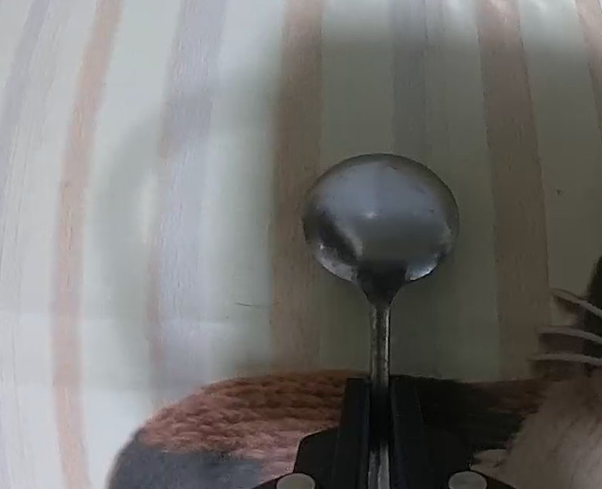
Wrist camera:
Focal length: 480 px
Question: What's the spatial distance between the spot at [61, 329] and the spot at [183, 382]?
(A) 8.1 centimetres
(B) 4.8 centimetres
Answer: B

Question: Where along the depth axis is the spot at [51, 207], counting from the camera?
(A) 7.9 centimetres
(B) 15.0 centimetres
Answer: B

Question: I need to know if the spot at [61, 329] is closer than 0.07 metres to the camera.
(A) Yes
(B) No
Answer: B

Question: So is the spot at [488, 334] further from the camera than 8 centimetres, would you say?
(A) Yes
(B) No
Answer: A

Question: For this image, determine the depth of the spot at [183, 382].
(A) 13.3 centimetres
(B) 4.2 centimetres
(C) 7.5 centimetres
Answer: A

